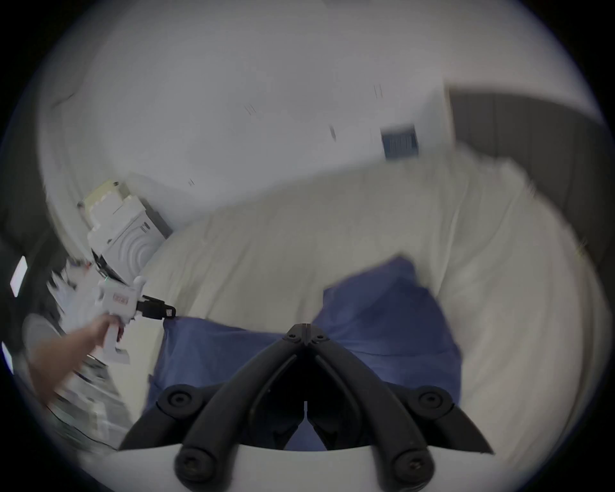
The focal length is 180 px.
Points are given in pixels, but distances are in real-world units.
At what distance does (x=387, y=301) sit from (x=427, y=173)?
18.10 inches

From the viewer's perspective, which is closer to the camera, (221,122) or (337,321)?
(337,321)

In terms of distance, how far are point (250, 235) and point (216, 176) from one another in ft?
2.29

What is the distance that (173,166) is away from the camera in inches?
37.93

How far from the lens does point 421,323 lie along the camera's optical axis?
18.7cm

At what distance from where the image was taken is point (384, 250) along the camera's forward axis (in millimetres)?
314

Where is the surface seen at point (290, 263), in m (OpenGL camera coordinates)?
(-0.037, -0.037, -0.391)

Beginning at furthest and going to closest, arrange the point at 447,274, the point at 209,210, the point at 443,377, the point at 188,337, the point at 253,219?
the point at 209,210 > the point at 253,219 > the point at 188,337 > the point at 447,274 > the point at 443,377

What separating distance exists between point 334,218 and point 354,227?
0.07 meters

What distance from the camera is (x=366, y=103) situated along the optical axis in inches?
24.72

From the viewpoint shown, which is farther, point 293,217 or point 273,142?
point 273,142

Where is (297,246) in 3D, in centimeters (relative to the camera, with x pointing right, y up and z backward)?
(-2.5, -0.1, -42.7)

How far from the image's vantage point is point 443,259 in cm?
23.8

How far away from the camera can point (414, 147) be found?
0.70 metres

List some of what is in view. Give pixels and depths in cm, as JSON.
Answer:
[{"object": "shirt", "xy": [383, 316], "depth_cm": 21.7}]

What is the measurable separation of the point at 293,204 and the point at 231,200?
2.167 ft

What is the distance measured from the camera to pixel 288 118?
0.73 metres

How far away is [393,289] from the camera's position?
0.783 feet
